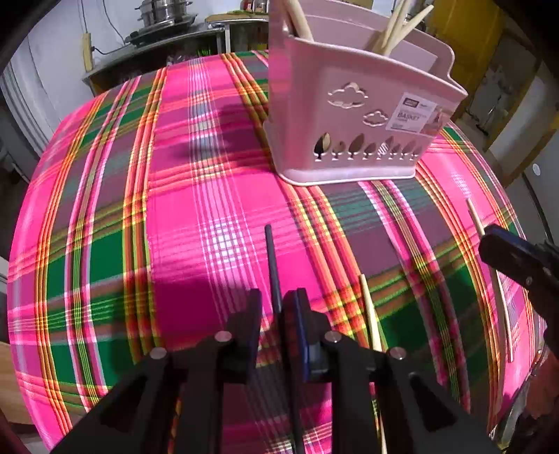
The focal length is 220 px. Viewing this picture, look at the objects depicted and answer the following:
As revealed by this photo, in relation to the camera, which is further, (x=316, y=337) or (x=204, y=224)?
(x=204, y=224)

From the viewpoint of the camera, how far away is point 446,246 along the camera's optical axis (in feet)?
0.488

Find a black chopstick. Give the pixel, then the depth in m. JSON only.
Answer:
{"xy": [271, 265], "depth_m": 0.134}

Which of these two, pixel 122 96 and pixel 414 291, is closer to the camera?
pixel 414 291

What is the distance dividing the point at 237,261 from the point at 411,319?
12.8cm

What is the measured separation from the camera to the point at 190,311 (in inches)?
4.67

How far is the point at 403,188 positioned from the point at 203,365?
0.201 meters

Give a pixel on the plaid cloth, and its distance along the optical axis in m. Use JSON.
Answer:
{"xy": [223, 195], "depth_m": 0.153}

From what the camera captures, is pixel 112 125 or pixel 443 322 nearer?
pixel 443 322

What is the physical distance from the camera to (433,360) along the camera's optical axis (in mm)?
110

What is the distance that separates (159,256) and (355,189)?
0.157 m

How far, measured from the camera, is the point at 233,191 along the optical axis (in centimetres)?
15.5

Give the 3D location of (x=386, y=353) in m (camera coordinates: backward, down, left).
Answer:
(-0.068, 0.045, -0.044)

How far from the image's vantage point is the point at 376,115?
0.110 m

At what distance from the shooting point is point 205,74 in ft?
0.827

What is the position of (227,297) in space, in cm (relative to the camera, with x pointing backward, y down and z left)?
(-12.4, 3.4, 3.0)

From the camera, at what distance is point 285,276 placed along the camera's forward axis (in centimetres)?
13.2

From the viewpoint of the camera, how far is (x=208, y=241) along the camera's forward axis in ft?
0.454

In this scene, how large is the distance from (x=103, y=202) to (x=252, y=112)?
0.176m
